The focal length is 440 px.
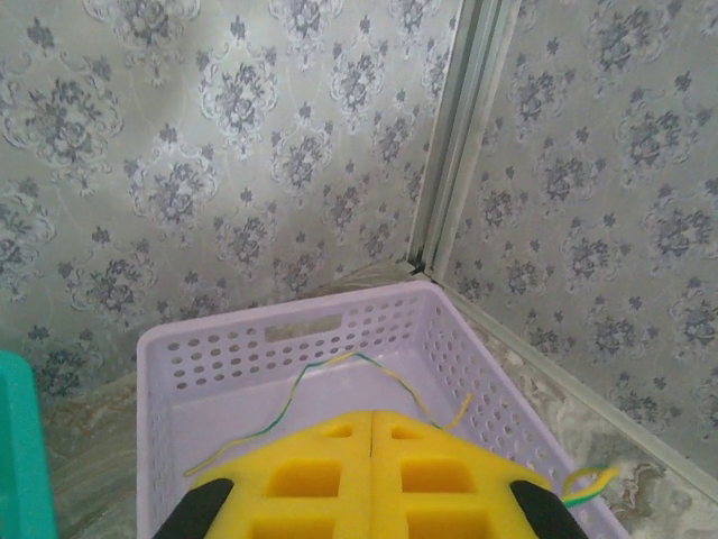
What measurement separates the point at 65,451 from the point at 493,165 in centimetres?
48.5

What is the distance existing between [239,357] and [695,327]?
0.409m

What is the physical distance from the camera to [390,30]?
1.267 ft

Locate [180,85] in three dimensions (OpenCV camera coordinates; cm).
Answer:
(-12.4, -12.4, 29.4)

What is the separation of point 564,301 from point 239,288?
0.353 metres

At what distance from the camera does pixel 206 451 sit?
340 mm

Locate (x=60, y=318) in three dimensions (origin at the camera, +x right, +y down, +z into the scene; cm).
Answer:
(-22.6, 3.6, 32.4)

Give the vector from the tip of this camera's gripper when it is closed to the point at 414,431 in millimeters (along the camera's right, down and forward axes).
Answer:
(8, -6, -13)

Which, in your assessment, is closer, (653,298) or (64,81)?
(64,81)

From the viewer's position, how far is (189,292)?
391 millimetres

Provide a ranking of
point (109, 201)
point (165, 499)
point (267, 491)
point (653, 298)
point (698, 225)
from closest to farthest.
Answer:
point (267, 491) → point (165, 499) → point (109, 201) → point (698, 225) → point (653, 298)

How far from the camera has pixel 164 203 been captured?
33.2 cm

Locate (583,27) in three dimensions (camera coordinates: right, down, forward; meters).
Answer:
(0.193, -0.213, 0.383)

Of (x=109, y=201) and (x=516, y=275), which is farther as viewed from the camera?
(x=516, y=275)

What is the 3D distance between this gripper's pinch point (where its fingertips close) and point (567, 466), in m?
0.245

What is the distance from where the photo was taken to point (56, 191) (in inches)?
10.95

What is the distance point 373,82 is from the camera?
0.404 meters

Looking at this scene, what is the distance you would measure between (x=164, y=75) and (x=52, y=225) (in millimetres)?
123

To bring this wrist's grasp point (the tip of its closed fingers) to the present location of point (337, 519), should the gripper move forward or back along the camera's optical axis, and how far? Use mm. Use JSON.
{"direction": "back", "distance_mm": 38}

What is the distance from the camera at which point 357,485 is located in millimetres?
62

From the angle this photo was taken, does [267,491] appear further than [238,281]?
No

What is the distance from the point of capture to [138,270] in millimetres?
346

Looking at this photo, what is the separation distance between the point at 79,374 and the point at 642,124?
52.0 centimetres

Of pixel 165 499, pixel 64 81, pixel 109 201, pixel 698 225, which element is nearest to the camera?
pixel 64 81

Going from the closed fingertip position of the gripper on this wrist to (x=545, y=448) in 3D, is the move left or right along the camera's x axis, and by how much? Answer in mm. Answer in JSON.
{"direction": "right", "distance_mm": 121}

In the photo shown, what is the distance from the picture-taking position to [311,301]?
37.4cm

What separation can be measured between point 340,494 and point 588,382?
52.2cm
